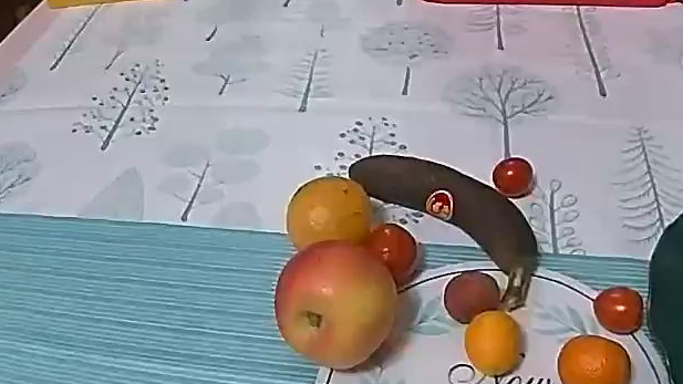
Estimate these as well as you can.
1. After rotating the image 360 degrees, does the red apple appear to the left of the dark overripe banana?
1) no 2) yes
2
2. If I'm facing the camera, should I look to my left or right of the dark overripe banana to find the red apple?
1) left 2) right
2
